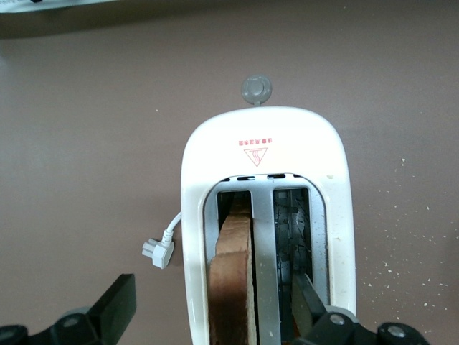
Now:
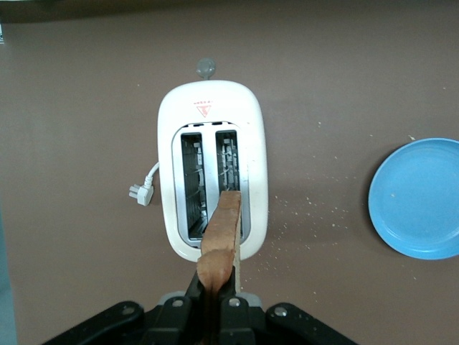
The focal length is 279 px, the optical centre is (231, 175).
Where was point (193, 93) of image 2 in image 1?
[238, 127]
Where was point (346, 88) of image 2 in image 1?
[443, 111]
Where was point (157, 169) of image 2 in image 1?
[179, 222]
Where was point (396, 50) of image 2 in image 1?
out of view
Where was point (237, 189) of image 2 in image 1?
[306, 279]
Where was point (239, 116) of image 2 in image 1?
[314, 166]
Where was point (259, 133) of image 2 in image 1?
[347, 192]
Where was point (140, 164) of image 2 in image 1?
[158, 212]
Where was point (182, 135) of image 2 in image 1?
[220, 193]
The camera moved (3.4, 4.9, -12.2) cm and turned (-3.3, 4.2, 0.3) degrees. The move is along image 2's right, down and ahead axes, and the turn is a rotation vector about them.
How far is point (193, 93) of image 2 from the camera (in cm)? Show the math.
Match in image 1: (238, 127)
Lens distortion: small
Without the rotation = (238, 127) rotated by (3.3, -4.2, -0.3) degrees = (217, 110)
Parallax in x = 217 - 193 = 24 px
Pixels from centre = 217 - 231 = -14 px
Depth = (focal length × move right - pixels from centre × move ahead) / parallax = (279 × 3.4 - (-14) × (-12.2)) / 24 = (948.6 - 170.8) / 24 = 777.8 / 24 = 32.4 cm
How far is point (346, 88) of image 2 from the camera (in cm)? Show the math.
Match in image 1: (443, 111)
Lens distortion: small
Without the rotation = (443, 111) rotated by (3.3, -4.2, -0.3) degrees = (415, 97)
Parallax in x = 415 - 346 = 69 px
Pixels from centre = 415 - 231 = 184 px
Depth = (focal length × move right - pixels from centre × move ahead) / parallax = (279 × 3.4 - 184 × (-12.2)) / 69 = (948.6 - (-2244.8)) / 69 = 3193.4 / 69 = 46.3 cm
